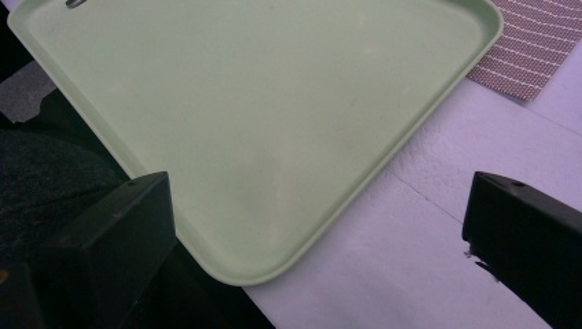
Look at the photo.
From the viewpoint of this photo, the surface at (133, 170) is 0.198 m away.
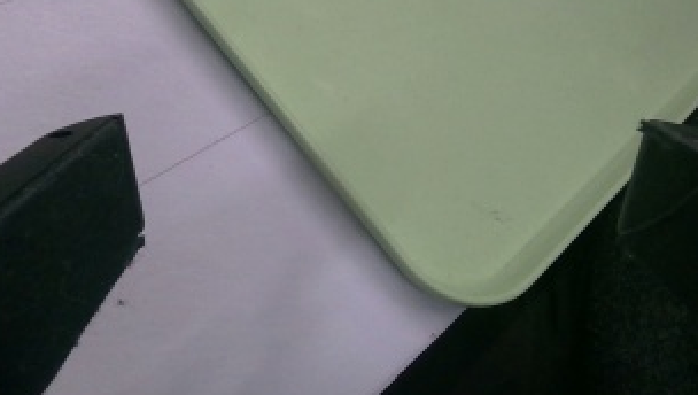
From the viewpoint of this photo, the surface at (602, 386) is 0.236 m away.
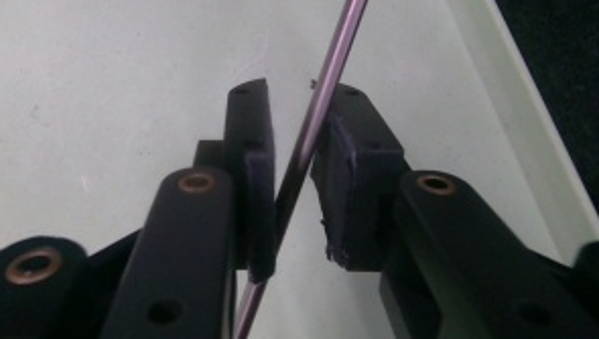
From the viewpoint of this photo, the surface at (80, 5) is 0.176 m away.
